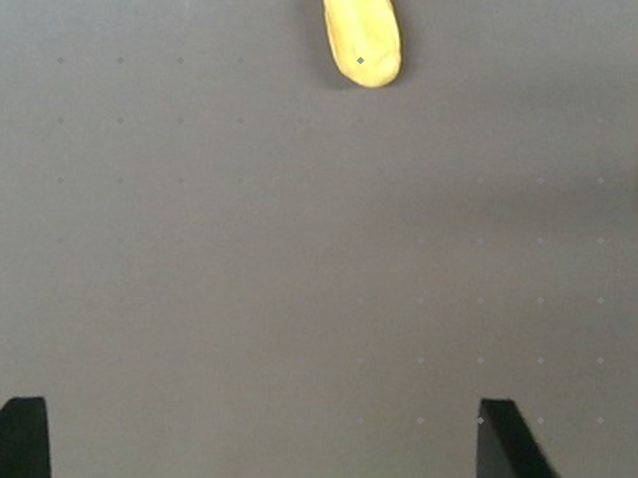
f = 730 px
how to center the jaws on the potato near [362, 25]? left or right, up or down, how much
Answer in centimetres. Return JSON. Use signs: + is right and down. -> {"right_cm": 4.8, "down_cm": -13.7}
